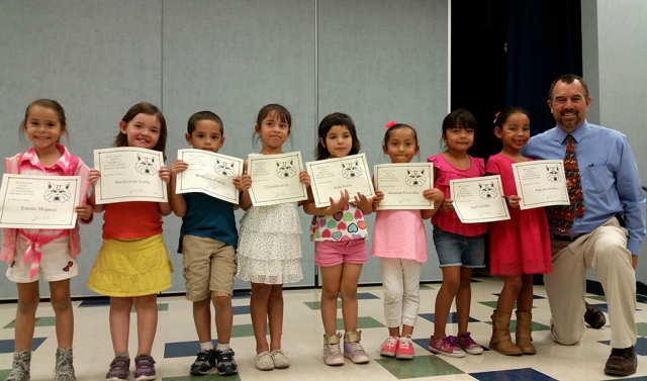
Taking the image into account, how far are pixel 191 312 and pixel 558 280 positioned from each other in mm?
2291

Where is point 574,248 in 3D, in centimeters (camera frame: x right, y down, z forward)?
(125, 29, 233)

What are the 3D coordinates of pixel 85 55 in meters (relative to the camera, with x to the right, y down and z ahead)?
(-1.88, -1.07, 3.70)

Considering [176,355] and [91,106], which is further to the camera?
[91,106]

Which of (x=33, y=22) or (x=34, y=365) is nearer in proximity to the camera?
(x=34, y=365)

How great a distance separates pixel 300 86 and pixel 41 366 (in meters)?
2.81

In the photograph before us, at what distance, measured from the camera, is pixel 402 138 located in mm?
2266

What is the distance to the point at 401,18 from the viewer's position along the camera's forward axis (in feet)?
14.2

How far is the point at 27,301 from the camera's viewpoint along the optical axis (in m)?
1.86

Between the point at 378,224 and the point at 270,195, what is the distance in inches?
21.9

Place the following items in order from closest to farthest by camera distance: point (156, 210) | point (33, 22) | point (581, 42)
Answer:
point (156, 210) → point (33, 22) → point (581, 42)

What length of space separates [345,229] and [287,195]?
1.00 feet

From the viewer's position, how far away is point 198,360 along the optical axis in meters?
2.01

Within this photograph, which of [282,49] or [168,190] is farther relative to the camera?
[282,49]

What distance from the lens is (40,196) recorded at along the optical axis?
5.93 feet

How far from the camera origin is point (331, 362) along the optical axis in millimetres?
2086

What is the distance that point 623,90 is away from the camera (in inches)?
152

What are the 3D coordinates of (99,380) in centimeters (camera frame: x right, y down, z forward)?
(-93, 79, 194)

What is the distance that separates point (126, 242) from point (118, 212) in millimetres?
129

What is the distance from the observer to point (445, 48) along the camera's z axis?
4402 millimetres

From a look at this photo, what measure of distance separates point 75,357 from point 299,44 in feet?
9.62

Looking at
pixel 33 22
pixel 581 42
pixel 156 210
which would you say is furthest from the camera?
pixel 581 42

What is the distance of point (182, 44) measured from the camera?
12.6ft
